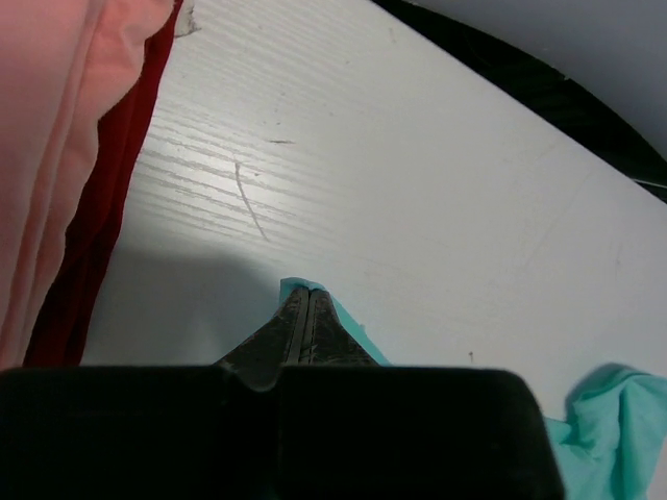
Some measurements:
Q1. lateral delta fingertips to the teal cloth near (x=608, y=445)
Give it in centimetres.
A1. right: 25.9

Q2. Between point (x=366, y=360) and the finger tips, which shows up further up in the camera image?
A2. the finger tips

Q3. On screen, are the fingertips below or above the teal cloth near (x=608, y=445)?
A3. above

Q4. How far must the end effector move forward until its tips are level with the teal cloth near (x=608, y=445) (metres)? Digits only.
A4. 0.017

